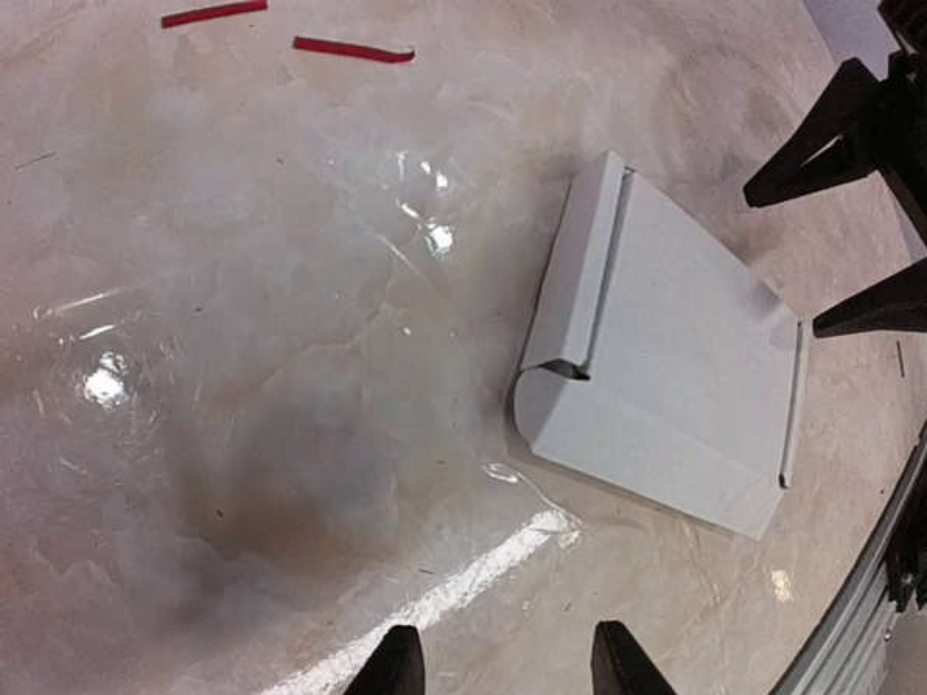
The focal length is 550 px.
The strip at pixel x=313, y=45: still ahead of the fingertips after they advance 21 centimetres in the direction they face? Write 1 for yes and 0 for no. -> 0
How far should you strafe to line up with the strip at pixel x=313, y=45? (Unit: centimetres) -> 6.0 left
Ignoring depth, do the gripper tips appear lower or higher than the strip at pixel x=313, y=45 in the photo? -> lower
